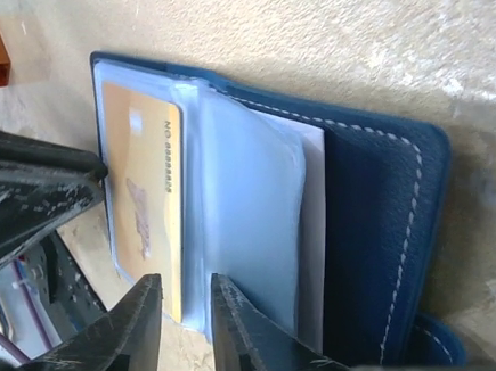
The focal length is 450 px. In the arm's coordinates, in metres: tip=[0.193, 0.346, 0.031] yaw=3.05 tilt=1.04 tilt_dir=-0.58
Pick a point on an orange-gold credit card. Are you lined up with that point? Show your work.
Orange-gold credit card: at (145, 189)
Where the gripper would land if it went straight down: (205, 276)
Offset right in the picture ≈ -0.033 m
Offset up in the picture ≈ 0.022 m
Picture right, in the arm's axes = (cos(yaw), sin(yaw)) = (cos(3.05), sin(3.05)) = (-0.996, 0.091)
Picture up, in the arm's axes = (-sin(yaw), cos(yaw)) = (-0.091, -0.996)
Move = offset right · picture right + offset up · picture up = -0.033 · (-0.996, 0.091) + 0.022 · (-0.091, -0.996) = (0.031, -0.025) m
New position = tip + move = (0.193, 0.346) + (0.031, -0.025) = (0.224, 0.321) m
Length of the move = √(0.031² + (-0.025)²) = 0.040 m
Lined up (within 0.02 m)? 0.040 ≥ 0.02, so no
